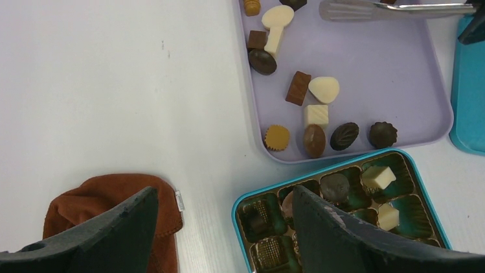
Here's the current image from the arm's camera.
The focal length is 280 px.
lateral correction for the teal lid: right by 29.0 centimetres
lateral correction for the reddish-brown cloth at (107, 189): left
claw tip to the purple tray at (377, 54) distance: 30.1 centimetres
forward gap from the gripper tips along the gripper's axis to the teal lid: 17.5 centimetres
